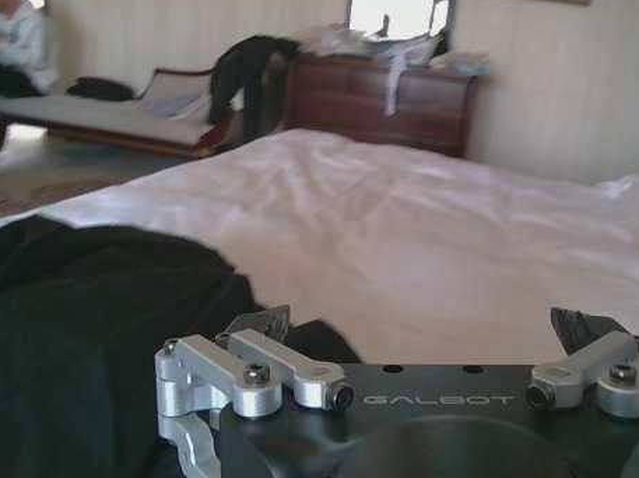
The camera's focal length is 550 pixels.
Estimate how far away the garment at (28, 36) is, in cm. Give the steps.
True size ≈ 41.2 cm
Opposite edges: (8, 66), (44, 14)
Apparent size = √((44 - 8)² + (66 - 14)²) = 63 px
Distance = focal length × true size / apparent size = 550 × 41.2 / 63 = 359.7 cm
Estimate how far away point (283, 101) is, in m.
3.521
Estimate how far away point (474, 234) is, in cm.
105.5
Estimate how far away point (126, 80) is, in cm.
417.9
